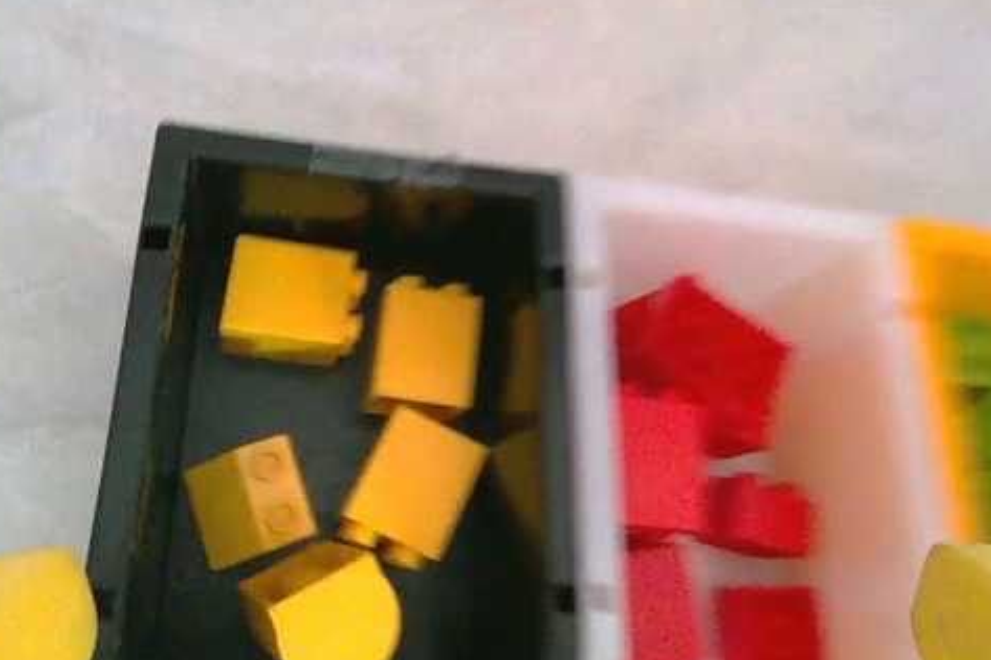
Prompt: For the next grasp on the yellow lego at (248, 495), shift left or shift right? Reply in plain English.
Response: In the photo, the yellow lego at (248, 495) is found to the left of the gripper.

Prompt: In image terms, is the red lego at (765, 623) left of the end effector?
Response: Nope

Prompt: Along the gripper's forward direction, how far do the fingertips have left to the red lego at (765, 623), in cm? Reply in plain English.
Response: In the pointing direction, the distance still to close between the jaws and the red lego at (765, 623) is 13.3 cm.

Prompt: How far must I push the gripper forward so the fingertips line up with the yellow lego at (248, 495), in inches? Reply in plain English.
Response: The fingertips would draw level with the yellow lego at (248, 495) after a forward move of 4.9 in.

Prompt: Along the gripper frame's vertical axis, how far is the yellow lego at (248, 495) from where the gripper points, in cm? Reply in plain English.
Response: The TCP, moving up or down in the end effector's frame to center on the yellow lego at (248, 495), needs to go 9.4 cm down.

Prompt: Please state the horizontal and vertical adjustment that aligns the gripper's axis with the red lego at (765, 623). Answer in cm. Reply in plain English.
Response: Aligning the claw with the red lego at (765, 623) in the gripper's frame takes 9.3 cm right and 15.8 cm down.

